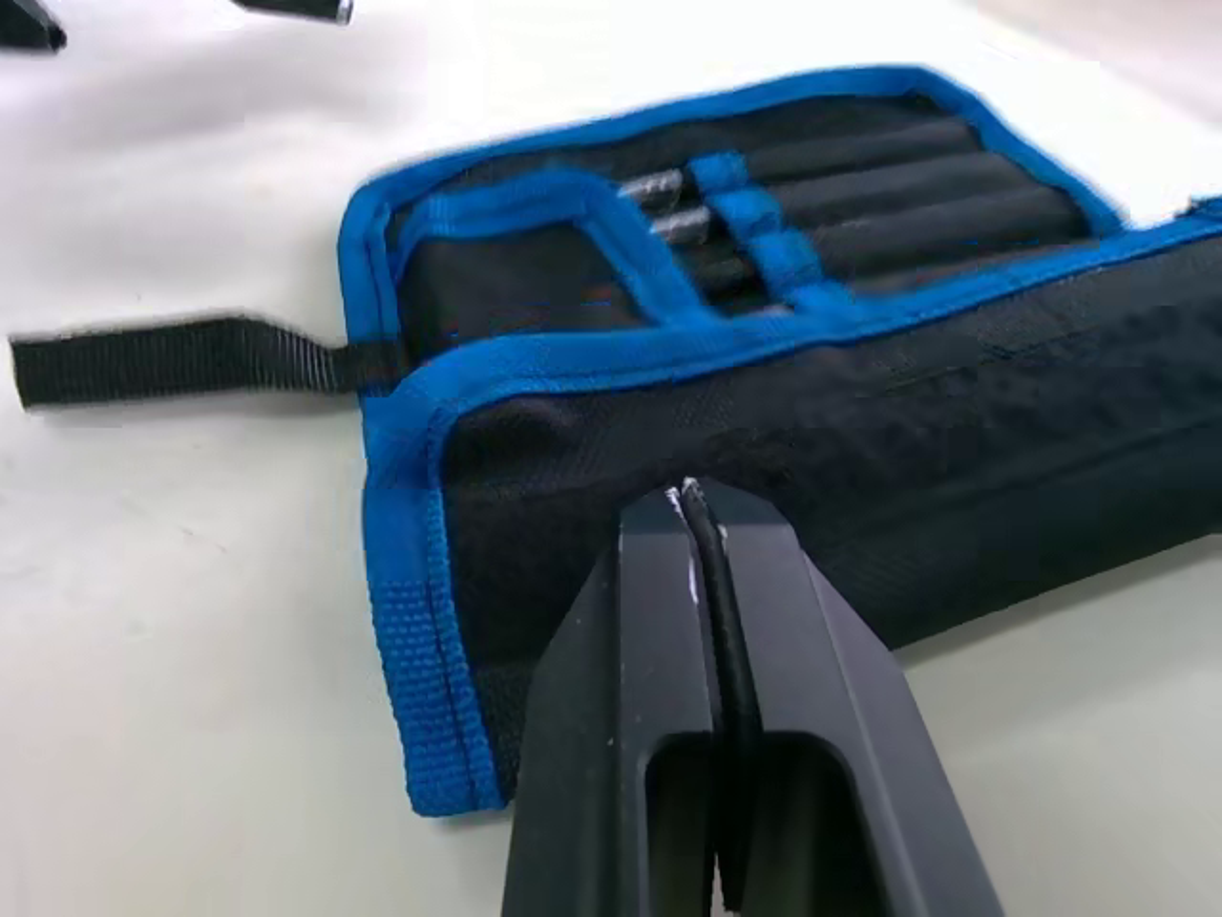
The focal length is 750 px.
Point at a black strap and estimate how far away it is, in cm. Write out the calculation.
Pixel: (210, 354)
Edges: (208, 320), (211, 390)
Size in pixels = √((211 − 208)² + (390 − 320)²) = 70 px
Real size ≈ 1.4 cm
Distance from the camera = focal length × real size ÷ size in pixels = 750 × 1.4 ÷ 70 = 15.0 cm
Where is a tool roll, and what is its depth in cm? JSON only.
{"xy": [812, 291], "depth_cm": 14.3}
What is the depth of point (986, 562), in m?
0.112
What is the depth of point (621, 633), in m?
0.065
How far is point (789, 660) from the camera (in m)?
0.062
